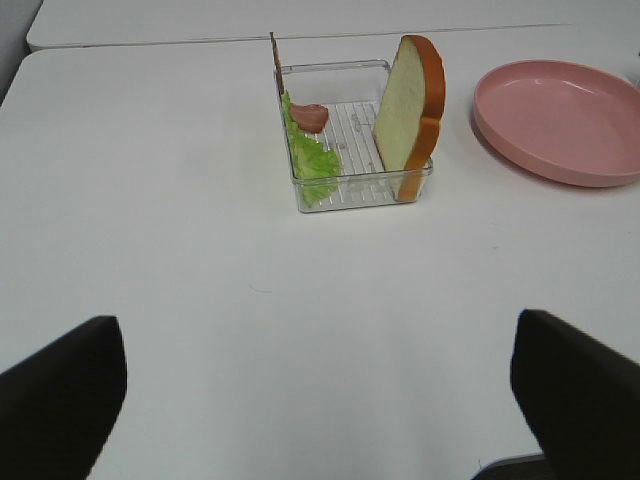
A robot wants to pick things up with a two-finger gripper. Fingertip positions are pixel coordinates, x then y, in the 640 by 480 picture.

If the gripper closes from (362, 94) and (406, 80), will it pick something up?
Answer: No

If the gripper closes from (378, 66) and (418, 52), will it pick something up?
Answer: Yes

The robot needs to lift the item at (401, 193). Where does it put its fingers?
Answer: [[378, 57], [448, 77]]

